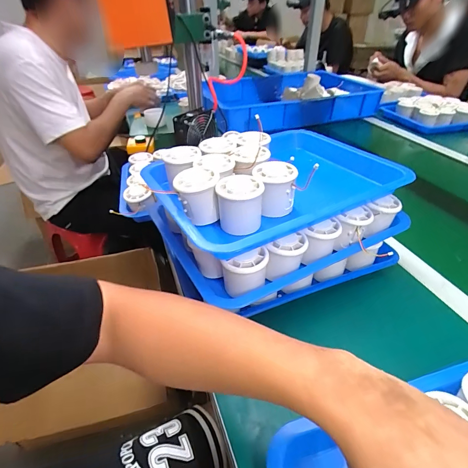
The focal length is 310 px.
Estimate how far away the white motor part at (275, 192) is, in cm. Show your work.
Opposite edges: (275, 160), (275, 218)
Actual size ≈ 7.5 cm
Apparent size = 218 − 160 = 58 px
Depth = focal length × actual size ÷ apparent size = 310 × 7.5 ÷ 58 = 40.1 cm
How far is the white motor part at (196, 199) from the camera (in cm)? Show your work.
Opposite edges: (196, 166), (196, 226)
Actual size ≈ 7.7 cm
Apparent size = 226 − 166 = 60 px
Depth = focal length × actual size ÷ apparent size = 310 × 7.7 ÷ 60 = 39.8 cm
